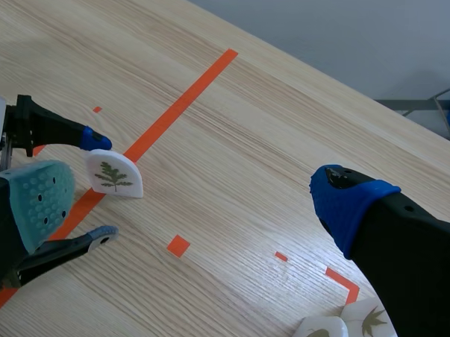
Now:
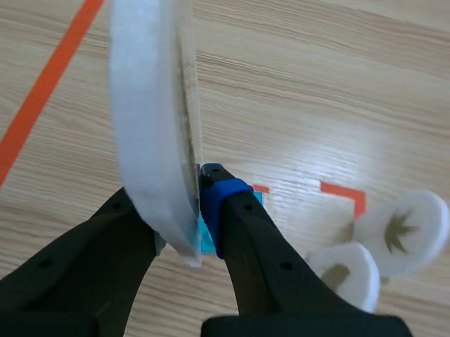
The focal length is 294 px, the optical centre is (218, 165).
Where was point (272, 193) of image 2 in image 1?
[289, 263]
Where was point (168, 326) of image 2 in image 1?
[188, 333]
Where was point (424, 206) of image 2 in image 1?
hidden
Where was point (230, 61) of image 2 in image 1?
[286, 155]
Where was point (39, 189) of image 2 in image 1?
[131, 204]
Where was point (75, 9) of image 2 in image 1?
[189, 84]
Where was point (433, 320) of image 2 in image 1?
out of view
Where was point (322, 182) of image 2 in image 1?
[328, 268]
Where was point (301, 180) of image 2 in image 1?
[313, 260]
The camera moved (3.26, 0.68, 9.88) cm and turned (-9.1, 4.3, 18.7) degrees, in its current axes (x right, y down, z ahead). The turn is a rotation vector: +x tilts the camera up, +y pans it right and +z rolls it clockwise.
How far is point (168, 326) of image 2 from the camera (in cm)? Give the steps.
Same point in image 1: (188, 333)
Lens distortion: small
With the camera's turn undone = (188, 333) rotated by (9.1, -4.3, -18.7) degrees = (214, 281)
Disparity in x = 214 − 168 = 46 px
Pixels from centre = 214 − 218 = -4 px
Depth = (focal length × move right − pixels from centre × move ahead) / disparity = (294 × 3.26 − (-4) × 9.88) / 46 = (958.44 − (-39.52)) / 46 = 997.96 / 46 = 21.7 cm
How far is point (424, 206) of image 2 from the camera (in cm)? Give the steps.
Same point in image 1: hidden, so can't triangulate
Estimated depth ≈ 18.1 cm
